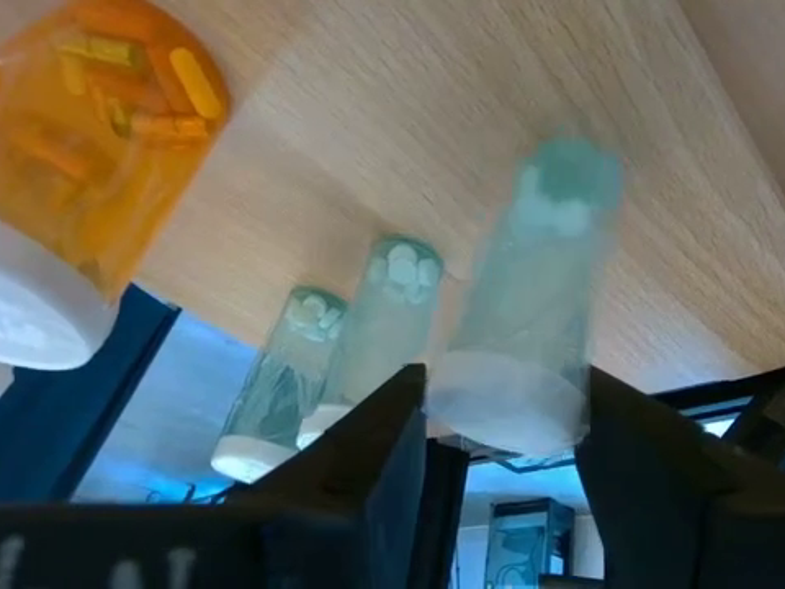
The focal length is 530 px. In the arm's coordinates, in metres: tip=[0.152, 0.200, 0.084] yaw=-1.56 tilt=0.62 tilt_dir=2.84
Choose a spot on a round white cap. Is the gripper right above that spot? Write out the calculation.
Round white cap: pixel (25, 316)
Where the gripper would land: (542, 205)
Error right in the picture ≈ -0.079 m
Error up in the picture ≈ 0.027 m, ignoring height (the point only appears below the landing spot because of the viewpoint)
Picture right, in the arm's axes = (cos(yaw), sin(yaw)) = (cos(-1.56), sin(-1.56)) = (0.011, -1.000)
Picture up, in the arm's axes = (-sin(yaw), cos(yaw)) = (1.000, 0.011)
Move = error right × picture right + error up × picture up = -0.079 × (0.011, -1.000) + 0.027 × (1.000, 0.011) = (0.026, 0.079) m
New position = tip + move = (0.152, 0.200) + (0.026, 0.079) = (0.178, 0.279) m
Distance to move = √(0.026² + 0.079²) = 0.083 m
Lined up (within 0.02 m)? 0.083 ≥ 0.02, so no
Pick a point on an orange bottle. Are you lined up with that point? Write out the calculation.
Orange bottle: pixel (84, 115)
Where the gripper would land: (542, 205)
Error right in the picture ≈ -0.089 m
Error up in the picture ≈ 0.037 m
Picture right, in the arm's axes = (cos(yaw), sin(yaw)) = (cos(-1.56), sin(-1.56)) = (0.011, -1.000)
Picture up, in the arm's axes = (-sin(yaw), cos(yaw)) = (1.000, 0.011)
Move = error right × picture right + error up × picture up = -0.089 × (0.011, -1.000) + 0.037 × (1.000, 0.011) = (0.036, 0.089) m
New position = tip + move = (0.152, 0.200) + (0.036, 0.089) = (0.188, 0.289) m
Distance to move = √(0.036² + 0.089²) = 0.096 m
Lined up (within 0.02 m)? 0.096 ≥ 0.02, so no
